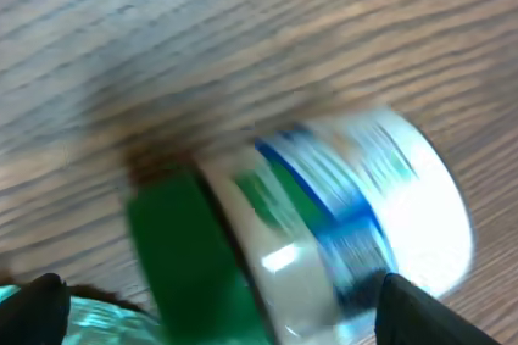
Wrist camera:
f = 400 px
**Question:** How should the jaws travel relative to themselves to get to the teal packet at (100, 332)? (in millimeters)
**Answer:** 42 mm left, 49 mm down, 30 mm forward

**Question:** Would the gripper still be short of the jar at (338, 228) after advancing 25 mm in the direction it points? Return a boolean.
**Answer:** false

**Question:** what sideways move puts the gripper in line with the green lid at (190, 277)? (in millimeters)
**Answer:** 6 mm left

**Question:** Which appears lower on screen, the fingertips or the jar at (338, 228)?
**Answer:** the fingertips

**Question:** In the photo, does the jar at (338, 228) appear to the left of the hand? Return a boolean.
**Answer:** false

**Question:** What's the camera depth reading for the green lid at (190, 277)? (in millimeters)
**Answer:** roughly 97 mm

